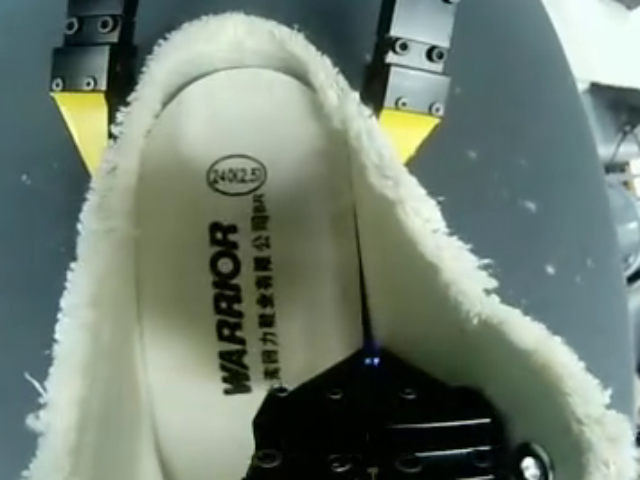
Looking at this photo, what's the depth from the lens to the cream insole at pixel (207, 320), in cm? 10.6 cm.
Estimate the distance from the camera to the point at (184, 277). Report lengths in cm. 10.6 cm.
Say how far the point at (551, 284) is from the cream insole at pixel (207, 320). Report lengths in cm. 15.1 cm.
